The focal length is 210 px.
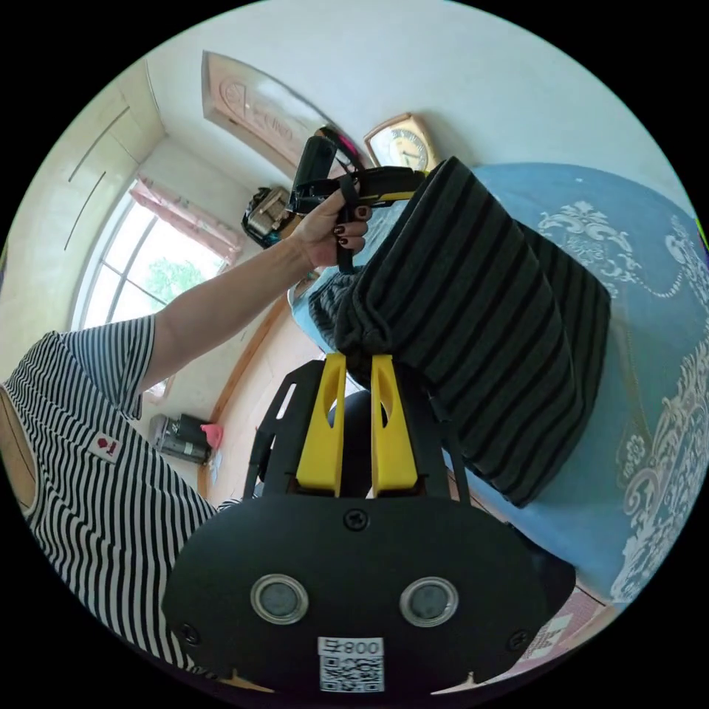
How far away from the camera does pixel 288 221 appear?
83.98 inches

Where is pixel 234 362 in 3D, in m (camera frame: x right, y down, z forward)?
(-2.160, 0.046, 3.260)

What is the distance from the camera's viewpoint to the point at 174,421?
2.888 metres

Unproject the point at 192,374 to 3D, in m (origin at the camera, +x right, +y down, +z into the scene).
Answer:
(-2.870, 0.249, 2.925)

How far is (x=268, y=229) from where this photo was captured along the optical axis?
2001 mm

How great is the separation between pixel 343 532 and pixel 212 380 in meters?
4.056

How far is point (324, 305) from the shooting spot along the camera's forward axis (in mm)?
687

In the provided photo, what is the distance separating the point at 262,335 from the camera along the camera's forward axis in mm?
3300

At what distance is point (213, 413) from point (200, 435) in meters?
0.595

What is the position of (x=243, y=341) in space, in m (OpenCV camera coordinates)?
(-1.949, -0.318, 3.208)

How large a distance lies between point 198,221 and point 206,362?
2.245 metres

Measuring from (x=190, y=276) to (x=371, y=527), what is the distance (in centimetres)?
378.9

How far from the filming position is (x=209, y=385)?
10.331 feet

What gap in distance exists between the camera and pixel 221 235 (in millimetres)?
2268

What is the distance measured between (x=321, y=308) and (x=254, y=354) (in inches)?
122.60

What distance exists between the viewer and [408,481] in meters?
0.060

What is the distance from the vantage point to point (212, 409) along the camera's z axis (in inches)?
130.46
